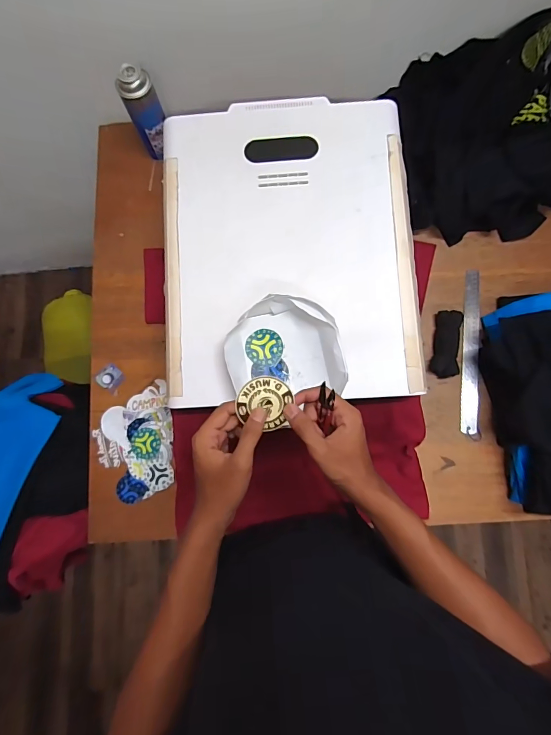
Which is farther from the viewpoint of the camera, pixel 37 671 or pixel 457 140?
pixel 37 671

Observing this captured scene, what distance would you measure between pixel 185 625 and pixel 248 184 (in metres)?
0.61

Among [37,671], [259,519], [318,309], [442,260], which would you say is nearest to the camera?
[318,309]

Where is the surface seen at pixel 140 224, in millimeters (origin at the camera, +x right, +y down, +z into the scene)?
(-289, -306, 800)

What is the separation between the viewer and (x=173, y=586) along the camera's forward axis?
0.38 m

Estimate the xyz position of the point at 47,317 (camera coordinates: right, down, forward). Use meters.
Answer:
(-0.881, -0.194, 1.450)

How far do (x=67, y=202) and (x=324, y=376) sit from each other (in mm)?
1670

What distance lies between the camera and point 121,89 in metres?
0.68

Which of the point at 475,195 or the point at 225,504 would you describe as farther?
the point at 475,195

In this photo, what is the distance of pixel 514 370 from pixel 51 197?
6.118ft

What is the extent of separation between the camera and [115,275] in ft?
2.54

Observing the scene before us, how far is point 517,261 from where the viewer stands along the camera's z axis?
2.537ft

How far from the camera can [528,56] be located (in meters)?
0.68

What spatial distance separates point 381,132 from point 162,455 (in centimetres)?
68.5

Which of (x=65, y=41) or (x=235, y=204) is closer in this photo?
(x=235, y=204)

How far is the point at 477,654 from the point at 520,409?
442 millimetres

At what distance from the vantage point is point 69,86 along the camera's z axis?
1566 millimetres

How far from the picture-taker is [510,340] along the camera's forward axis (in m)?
0.65

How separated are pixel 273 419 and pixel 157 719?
11.51 inches

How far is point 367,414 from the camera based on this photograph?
0.67 m

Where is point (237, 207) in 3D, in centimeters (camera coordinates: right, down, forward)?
(-6.3, -26.3, 61.8)

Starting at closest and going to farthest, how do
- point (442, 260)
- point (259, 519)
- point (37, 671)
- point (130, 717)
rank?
1. point (130, 717)
2. point (259, 519)
3. point (442, 260)
4. point (37, 671)

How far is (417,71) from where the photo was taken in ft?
2.52
